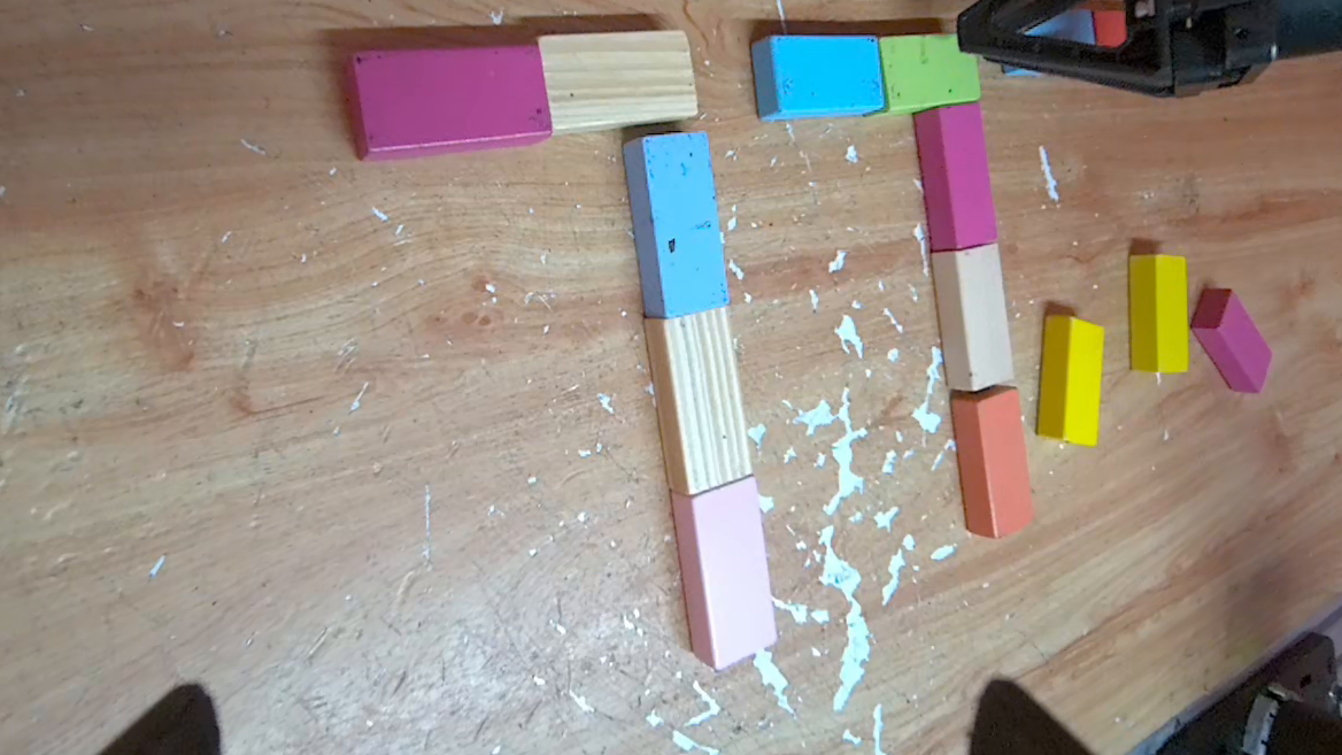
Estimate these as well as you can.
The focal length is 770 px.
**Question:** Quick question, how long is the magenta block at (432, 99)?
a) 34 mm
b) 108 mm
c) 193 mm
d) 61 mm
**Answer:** d

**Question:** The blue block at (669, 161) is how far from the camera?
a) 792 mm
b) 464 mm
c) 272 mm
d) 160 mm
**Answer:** c

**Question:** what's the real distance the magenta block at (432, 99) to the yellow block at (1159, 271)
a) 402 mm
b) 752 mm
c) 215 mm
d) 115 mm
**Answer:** a

